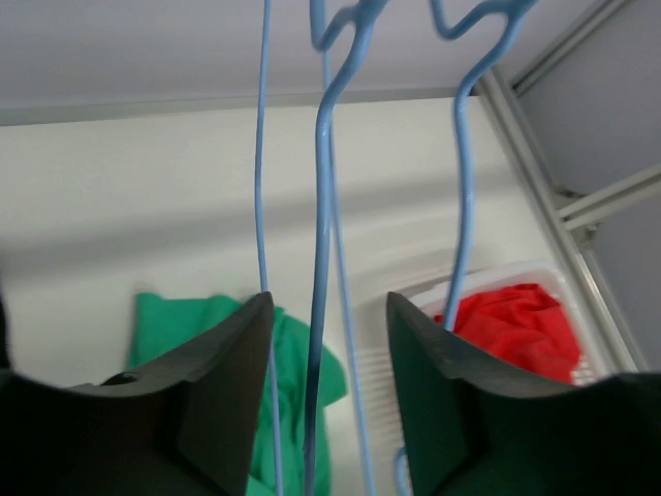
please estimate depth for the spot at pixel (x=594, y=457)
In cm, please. 3.7 centimeters
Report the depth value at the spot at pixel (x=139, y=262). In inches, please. 18.4 inches
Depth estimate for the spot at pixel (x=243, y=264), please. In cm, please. 50.6 centimeters
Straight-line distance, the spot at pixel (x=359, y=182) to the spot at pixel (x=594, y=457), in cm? 58.0 centimeters
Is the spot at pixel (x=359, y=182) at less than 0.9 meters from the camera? yes
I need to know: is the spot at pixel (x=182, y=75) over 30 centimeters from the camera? yes
